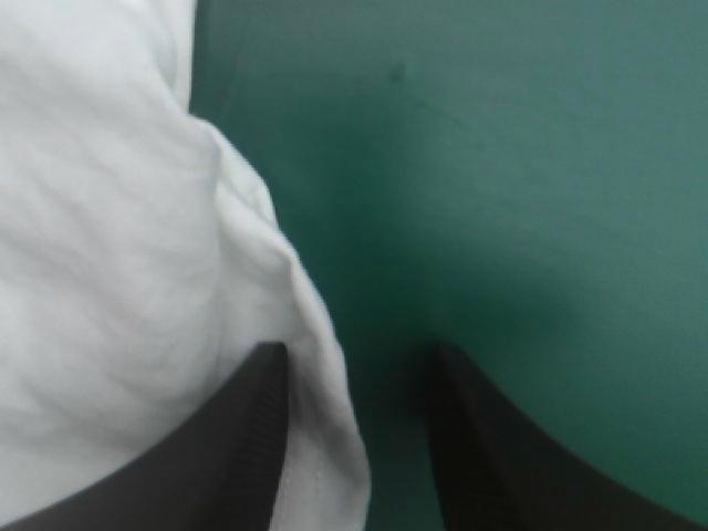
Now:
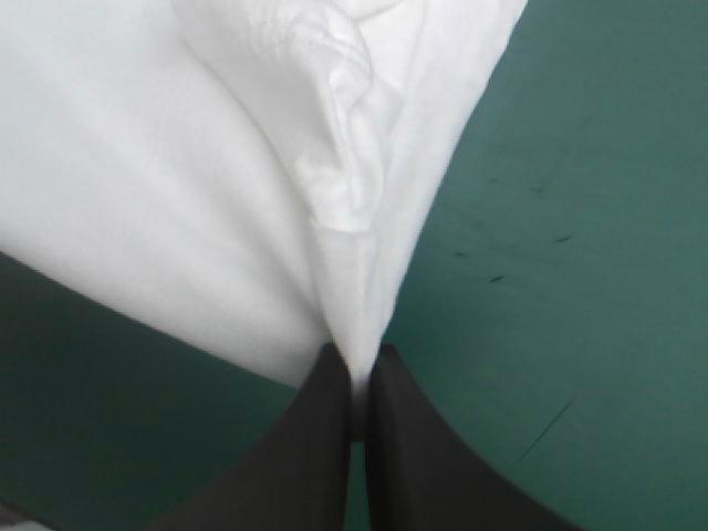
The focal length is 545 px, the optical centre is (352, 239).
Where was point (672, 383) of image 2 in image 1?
out of view
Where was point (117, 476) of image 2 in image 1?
out of view
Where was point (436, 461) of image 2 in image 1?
on the gripper
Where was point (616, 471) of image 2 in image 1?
out of view
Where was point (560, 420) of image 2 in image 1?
out of view
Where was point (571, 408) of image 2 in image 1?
out of view
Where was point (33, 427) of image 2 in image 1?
out of view
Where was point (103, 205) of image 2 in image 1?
out of view
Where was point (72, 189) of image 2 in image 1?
out of view
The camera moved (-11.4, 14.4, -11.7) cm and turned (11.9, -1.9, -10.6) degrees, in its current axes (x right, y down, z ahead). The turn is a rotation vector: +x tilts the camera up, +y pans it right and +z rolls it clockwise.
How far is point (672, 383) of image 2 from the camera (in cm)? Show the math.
In image 1: out of view, so can't triangulate
Depth ≈ 23.3 cm
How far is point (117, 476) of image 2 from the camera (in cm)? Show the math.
In image 1: out of view, so can't triangulate
Depth ≈ 24.3 cm
